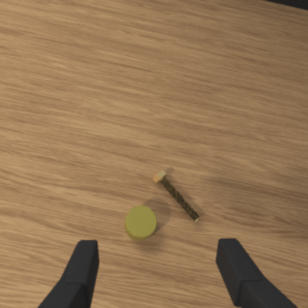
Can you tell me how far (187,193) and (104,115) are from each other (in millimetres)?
173

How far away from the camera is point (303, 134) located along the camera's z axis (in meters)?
0.400

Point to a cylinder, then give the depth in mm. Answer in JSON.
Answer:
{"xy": [140, 223], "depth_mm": 246}

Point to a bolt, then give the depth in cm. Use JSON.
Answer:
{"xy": [175, 194], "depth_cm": 28.6}

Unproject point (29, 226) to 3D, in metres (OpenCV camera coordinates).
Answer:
(-0.146, 0.085, 0.246)

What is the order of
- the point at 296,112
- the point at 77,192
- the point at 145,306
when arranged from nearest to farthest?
the point at 145,306, the point at 77,192, the point at 296,112

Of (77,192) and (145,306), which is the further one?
(77,192)

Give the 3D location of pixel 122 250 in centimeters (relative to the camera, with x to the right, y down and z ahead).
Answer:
(-3.7, 11.2, 25.3)

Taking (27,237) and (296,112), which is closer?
(27,237)

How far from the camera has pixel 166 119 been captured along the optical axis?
0.363 m

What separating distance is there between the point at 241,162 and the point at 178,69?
0.702ft

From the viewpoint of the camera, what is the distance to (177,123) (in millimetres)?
362

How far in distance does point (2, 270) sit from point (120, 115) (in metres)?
0.250

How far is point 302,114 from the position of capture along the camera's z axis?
1.398ft

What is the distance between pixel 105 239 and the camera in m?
0.256

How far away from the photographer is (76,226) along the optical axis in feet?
0.841

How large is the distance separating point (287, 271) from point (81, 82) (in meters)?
0.400

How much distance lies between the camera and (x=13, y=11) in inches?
17.13

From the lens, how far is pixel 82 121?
1.088 feet
